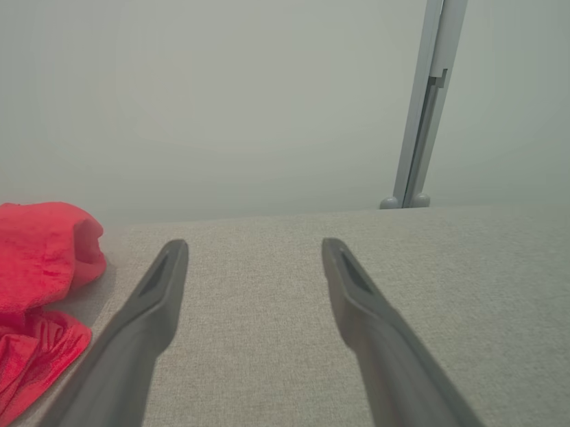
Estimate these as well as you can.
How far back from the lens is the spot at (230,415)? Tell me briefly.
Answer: Maybe 20.6cm.
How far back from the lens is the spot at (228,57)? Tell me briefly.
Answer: Maybe 59.4cm.
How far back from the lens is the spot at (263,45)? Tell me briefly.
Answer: Maybe 59.4cm.
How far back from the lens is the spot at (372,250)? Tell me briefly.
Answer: Maybe 36.8cm.
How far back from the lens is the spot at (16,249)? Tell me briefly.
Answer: Maybe 22.2cm.
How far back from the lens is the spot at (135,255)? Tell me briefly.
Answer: Maybe 36.0cm.
